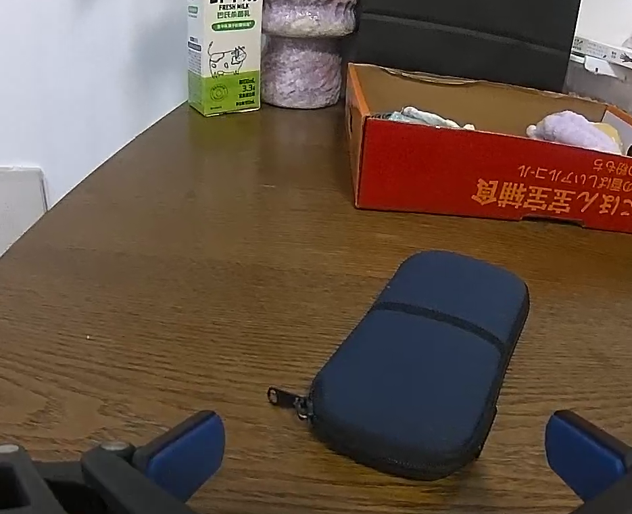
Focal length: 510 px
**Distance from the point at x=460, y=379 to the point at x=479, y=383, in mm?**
about 8 mm

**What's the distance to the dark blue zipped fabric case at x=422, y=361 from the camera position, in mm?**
about 198 mm

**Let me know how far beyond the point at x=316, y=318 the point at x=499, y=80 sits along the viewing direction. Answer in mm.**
about 281 mm

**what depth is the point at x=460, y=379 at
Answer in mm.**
about 187 mm

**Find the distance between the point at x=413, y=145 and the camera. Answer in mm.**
about 342 mm

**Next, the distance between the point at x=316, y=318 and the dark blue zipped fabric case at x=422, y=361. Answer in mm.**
about 81 mm

